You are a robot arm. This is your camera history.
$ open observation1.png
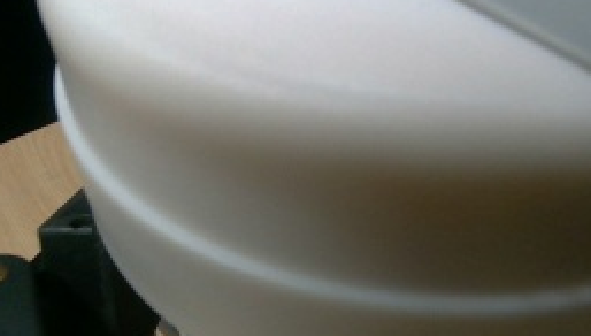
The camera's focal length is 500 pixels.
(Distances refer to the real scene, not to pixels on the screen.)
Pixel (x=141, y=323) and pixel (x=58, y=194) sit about 0.363 meters from each other.
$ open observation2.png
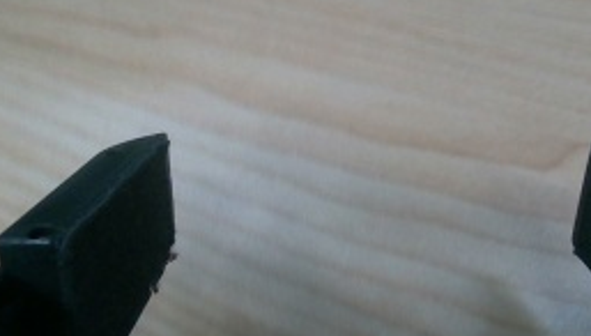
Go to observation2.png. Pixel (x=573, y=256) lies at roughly 0.117 meters from the camera.
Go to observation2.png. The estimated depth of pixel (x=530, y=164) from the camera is 0.131 meters.
